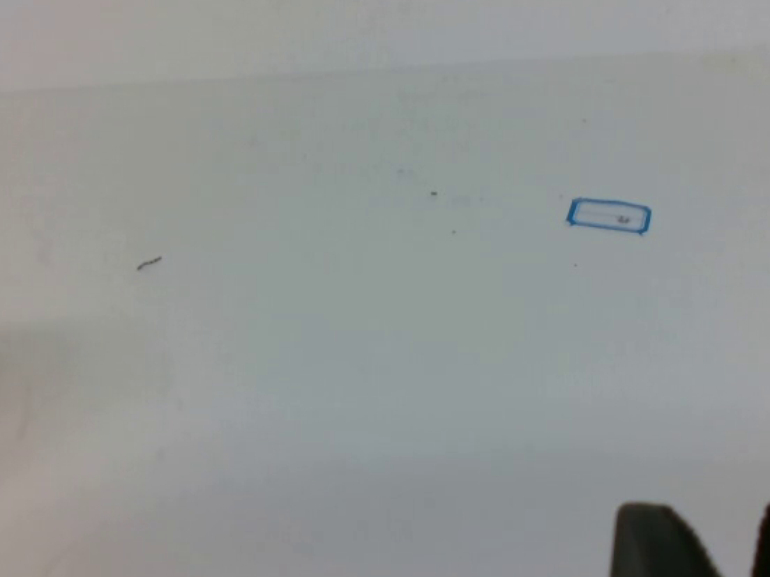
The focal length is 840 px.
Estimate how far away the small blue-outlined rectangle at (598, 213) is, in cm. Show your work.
Actual span ≈ 3.9 cm
Edge pixels: (569, 209), (649, 220)
Span in the image = √((649 − 569)² + (220 − 209)²) = 81 px
Depth = focal length × actual span ÷ span in the image = 840 × 3.9 ÷ 81 = 40.4 cm
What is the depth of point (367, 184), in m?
0.454
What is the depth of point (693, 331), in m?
0.366
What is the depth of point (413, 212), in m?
0.435
